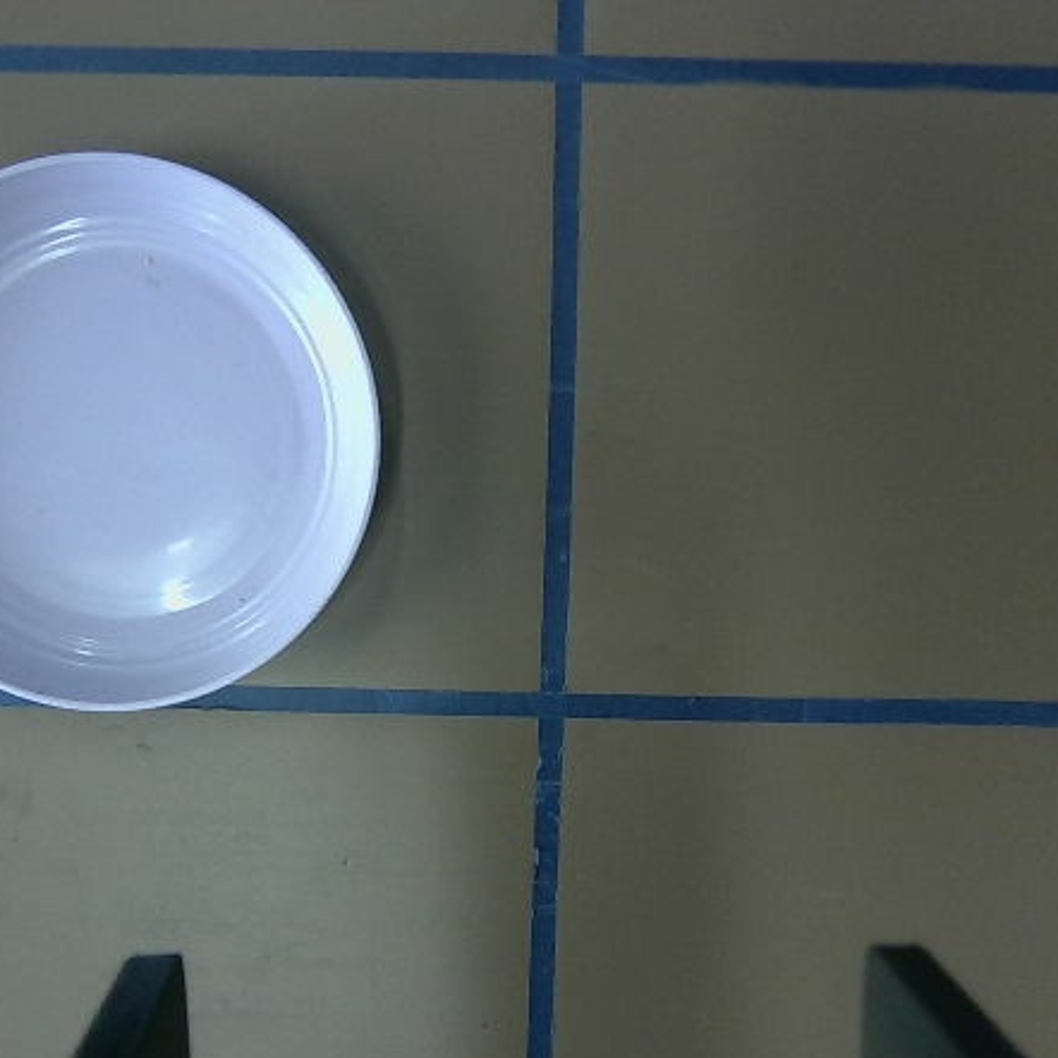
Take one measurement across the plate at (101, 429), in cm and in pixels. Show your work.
Real size ~ 19.9 cm
Opposite edges: (104, 154), (104, 709)
Size in the image = 709 - 154 = 555 px
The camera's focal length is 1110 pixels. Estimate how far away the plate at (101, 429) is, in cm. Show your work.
Depth = focal length * real size / size in the image = 1110 * 19.9 / 555 = 39.8 cm
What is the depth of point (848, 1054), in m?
0.442
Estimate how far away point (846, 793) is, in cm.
43.3
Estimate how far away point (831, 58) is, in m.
0.411
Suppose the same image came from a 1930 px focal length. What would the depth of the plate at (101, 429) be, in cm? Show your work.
Depth = focal length * real size / size in the image = 1930 * 19.9 / 555 = 69.2 cm
